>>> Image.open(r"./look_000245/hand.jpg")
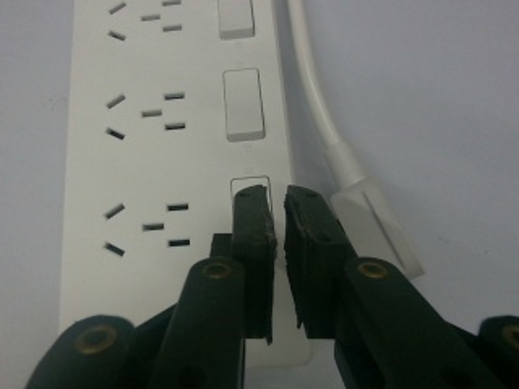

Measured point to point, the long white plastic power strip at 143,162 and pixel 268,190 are 2 inches apart.
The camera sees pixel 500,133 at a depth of 6 inches.
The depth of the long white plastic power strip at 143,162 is 5 inches.
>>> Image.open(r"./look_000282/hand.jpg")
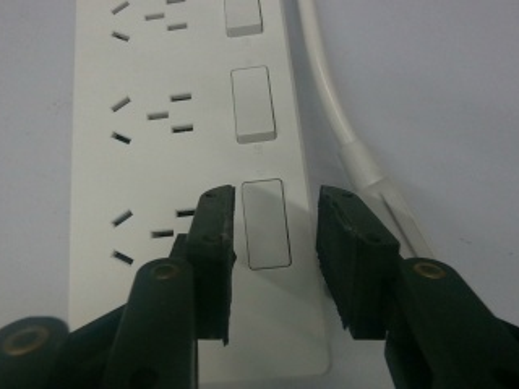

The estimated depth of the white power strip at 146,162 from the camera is 5 inches.
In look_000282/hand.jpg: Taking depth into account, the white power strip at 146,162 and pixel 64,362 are 3 inches apart.
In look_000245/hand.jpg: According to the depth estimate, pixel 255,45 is 5 inches from the camera.
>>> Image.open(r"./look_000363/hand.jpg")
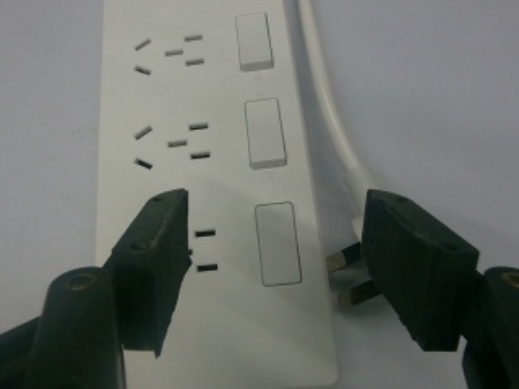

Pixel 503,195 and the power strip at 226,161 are 5 inches apart.
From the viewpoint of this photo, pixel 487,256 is 6 inches away.
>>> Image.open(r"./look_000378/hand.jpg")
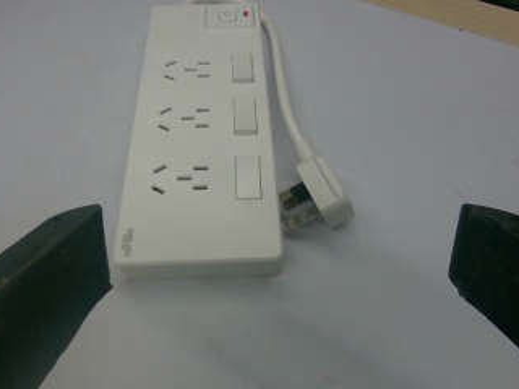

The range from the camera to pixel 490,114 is 10 inches.
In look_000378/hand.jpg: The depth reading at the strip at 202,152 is 8 inches.
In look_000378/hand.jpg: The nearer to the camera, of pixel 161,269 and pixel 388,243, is pixel 161,269.
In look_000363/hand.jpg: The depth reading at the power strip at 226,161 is 5 inches.
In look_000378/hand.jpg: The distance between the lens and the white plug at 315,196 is 7 inches.
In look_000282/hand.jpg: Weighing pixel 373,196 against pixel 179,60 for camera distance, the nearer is pixel 373,196.
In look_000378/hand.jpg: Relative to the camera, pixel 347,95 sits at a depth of 10 inches.
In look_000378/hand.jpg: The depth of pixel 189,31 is 10 inches.
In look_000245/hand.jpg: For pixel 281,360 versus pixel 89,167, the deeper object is pixel 89,167.
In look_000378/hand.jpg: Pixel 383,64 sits 11 inches from the camera.
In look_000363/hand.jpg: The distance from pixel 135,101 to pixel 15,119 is 3 inches.
